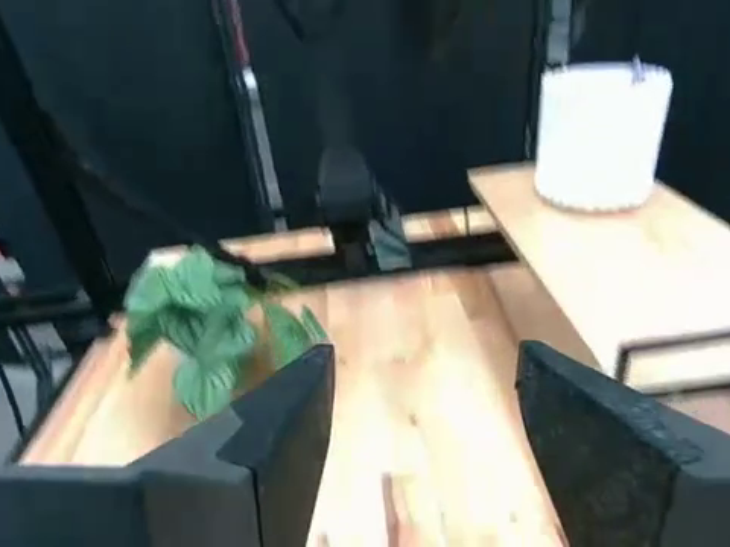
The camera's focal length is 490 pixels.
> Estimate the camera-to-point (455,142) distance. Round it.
5 ft
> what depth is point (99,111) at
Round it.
5 ft
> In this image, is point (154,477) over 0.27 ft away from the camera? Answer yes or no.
no
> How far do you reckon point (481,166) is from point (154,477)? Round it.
5 ft
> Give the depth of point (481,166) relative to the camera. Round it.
5 ft
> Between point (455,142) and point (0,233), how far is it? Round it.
5 ft
